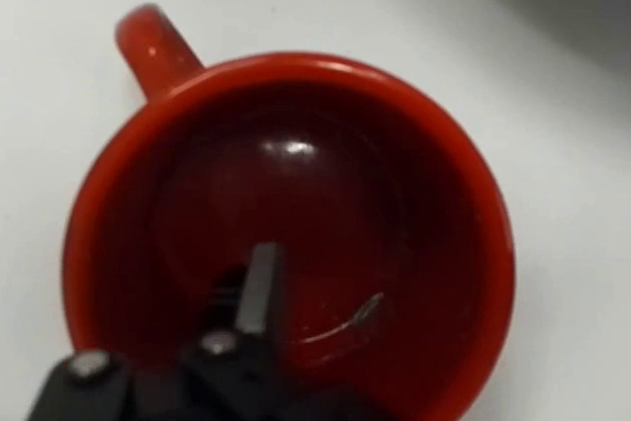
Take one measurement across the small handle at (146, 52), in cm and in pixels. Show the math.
Physical size: about 1.4 cm
Edge pixels: (126, 64), (179, 34)
Size in the image = sqrt((179 - 126)^2 + (64 - 34)^2) = 61 px
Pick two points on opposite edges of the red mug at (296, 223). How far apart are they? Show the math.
Physical size: about 8.9 cm
Edge pixels: (89, 170), (514, 279)
Size in the image = sqrt((514 - 89)^2 + (279 - 170)^2) = 439 px
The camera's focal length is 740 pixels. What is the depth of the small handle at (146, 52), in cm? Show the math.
Distance from the camera = focal length * physical size / size in the image = 740 * 1.4 / 61 = 17.0 cm
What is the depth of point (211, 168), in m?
0.208
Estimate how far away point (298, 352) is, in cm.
21.6
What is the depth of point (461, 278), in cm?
17.1
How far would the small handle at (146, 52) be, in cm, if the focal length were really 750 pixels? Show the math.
Distance from the camera = focal length * physical size / size in the image = 750 * 1.4 / 61 = 17.2 cm
